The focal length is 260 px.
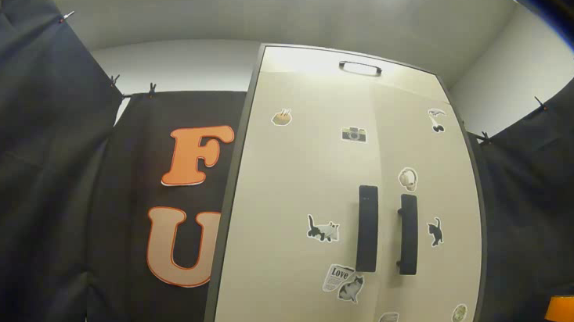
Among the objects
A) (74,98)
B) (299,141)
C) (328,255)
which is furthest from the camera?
(74,98)

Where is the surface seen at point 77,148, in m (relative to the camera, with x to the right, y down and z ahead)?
(-0.760, -0.103, 0.697)

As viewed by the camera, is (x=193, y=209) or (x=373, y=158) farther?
(x=193, y=209)

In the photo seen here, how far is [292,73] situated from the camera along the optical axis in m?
0.59

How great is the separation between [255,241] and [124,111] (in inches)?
40.77

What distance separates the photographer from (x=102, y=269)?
2.256ft

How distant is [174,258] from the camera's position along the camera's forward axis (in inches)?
31.33

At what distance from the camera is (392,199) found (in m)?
0.41

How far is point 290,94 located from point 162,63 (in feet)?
5.36

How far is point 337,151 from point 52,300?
3.322 ft

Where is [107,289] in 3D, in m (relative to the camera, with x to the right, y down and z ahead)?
(-0.701, 0.539, 0.665)

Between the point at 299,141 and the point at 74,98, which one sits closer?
the point at 299,141

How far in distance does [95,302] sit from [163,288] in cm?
32.1

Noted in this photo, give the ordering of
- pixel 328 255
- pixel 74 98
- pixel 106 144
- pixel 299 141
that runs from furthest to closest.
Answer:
pixel 106 144, pixel 74 98, pixel 299 141, pixel 328 255

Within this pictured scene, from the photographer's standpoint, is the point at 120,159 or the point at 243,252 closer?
the point at 243,252

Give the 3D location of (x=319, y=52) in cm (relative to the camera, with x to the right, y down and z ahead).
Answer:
(10.1, -35.7, 65.5)

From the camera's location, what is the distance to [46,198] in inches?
20.32

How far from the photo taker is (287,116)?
1.637 ft

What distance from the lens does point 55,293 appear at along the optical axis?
45.0 cm

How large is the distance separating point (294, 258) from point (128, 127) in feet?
3.32

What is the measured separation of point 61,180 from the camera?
60.1 centimetres

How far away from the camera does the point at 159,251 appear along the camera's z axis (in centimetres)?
79.9

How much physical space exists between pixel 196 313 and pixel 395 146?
2.993 ft
